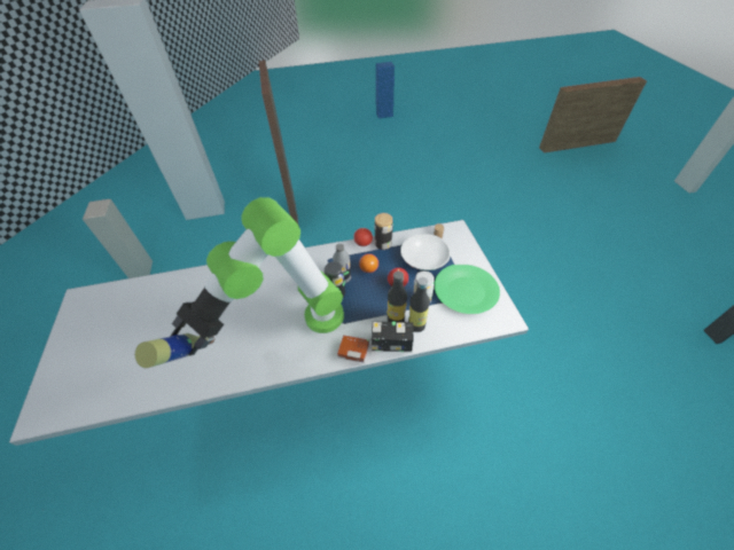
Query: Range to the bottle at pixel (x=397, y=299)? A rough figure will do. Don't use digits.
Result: one hundred fourteen centimetres
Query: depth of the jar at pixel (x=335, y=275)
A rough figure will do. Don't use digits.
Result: one hundred twenty-three centimetres
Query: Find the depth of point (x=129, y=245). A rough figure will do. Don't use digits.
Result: two hundred thirty-six centimetres
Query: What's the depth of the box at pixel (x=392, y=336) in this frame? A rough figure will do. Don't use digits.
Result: one hundred fourteen centimetres
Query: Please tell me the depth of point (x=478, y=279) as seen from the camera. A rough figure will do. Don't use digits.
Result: one hundred thirty-seven centimetres
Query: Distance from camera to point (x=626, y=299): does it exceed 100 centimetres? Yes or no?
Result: yes
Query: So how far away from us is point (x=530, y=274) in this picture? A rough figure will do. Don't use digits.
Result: two hundred fifty centimetres
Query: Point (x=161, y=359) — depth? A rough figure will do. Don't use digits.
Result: eighty-five centimetres
